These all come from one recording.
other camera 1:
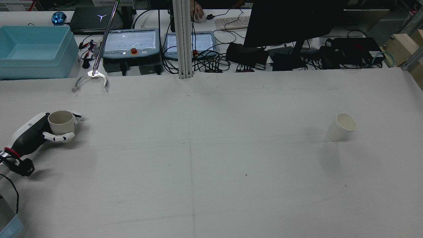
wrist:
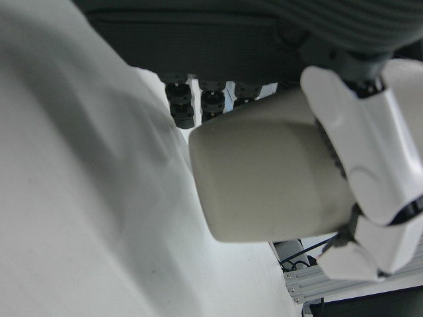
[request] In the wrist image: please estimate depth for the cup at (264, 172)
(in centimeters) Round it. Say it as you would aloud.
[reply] ten centimetres
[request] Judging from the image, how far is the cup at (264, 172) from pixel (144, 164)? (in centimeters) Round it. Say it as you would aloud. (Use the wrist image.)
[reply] nine centimetres
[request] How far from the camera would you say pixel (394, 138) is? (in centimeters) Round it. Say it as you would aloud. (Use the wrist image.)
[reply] seven centimetres
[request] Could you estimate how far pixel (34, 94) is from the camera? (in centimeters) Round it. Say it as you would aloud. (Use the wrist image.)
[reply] ten centimetres
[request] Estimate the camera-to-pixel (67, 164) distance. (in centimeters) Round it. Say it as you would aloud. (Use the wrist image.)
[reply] eleven centimetres
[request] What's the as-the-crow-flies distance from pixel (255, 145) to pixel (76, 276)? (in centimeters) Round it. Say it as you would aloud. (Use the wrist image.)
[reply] seven centimetres
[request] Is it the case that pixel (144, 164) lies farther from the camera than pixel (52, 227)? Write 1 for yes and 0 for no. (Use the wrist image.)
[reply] 1
